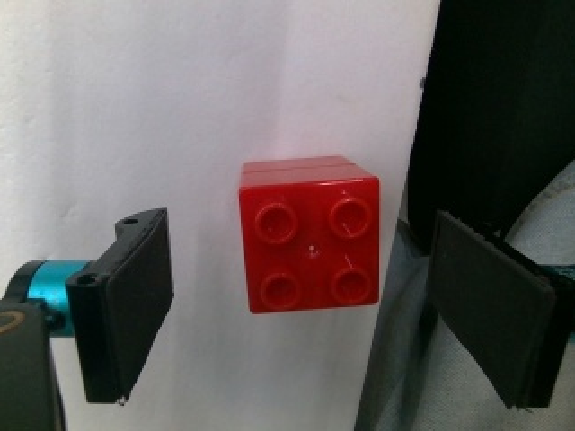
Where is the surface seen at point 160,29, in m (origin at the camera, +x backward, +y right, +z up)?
(-0.112, -0.037, 0.055)

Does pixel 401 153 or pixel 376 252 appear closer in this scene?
pixel 376 252

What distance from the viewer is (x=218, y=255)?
0.129 meters

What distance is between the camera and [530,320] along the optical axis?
2.77 inches

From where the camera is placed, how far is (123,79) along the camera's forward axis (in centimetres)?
11.4

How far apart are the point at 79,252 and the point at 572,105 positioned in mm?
232

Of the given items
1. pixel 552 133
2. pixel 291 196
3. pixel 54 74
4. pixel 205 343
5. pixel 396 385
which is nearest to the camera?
pixel 291 196

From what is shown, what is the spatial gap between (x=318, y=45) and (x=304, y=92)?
1.4 centimetres

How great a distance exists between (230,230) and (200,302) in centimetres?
2.8

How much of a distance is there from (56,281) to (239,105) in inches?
2.80

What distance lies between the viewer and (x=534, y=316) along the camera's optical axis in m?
0.070

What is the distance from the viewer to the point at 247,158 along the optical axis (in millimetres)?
122

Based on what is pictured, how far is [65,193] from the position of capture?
0.121 meters

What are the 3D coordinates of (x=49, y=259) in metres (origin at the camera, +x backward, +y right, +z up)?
(-0.126, -0.081, -0.015)

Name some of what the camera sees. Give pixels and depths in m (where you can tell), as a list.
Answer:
- red four-stud brick [309,236]: 0.088 m
- trouser leg [511,234]

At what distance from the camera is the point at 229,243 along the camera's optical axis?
0.128 m

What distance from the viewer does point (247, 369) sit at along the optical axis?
141 millimetres

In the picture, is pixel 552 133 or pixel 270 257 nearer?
pixel 270 257
